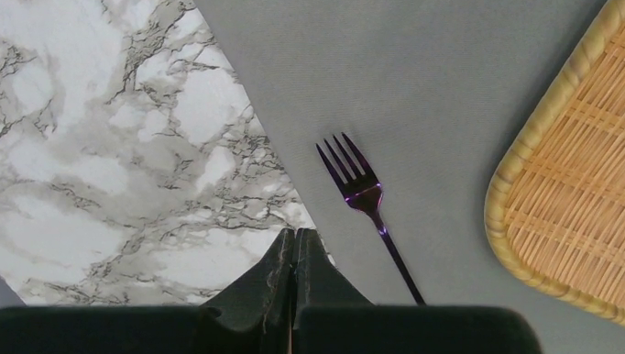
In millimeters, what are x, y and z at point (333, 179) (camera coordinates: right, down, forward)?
(13, 2, 246)

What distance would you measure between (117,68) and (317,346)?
0.877 ft

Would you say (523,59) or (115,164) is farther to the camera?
(115,164)

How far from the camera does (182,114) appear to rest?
0.26m

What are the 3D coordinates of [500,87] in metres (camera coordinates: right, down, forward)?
(0.100, -0.047, 0.209)

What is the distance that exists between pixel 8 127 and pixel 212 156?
154 mm

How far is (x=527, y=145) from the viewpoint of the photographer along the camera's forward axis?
199 mm

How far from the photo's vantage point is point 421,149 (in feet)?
0.76

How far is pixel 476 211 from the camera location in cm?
23.7

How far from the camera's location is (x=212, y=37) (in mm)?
235

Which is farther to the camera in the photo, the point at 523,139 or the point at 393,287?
the point at 393,287

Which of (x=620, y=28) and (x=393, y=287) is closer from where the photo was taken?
(x=620, y=28)

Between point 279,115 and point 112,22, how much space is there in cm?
11.6

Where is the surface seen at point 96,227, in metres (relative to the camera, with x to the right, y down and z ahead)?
(-0.168, 0.040, 0.309)

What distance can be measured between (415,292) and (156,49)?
23.1cm

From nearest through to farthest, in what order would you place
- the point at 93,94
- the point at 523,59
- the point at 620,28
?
the point at 620,28
the point at 523,59
the point at 93,94

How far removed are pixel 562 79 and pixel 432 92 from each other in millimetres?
61

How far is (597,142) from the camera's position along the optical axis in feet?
0.67

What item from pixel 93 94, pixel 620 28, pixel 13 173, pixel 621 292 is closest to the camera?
pixel 620 28

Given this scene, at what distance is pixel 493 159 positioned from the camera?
8.78 inches

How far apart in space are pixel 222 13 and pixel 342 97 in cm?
8.3

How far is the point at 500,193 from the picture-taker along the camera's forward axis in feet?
0.69

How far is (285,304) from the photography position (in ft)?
0.27
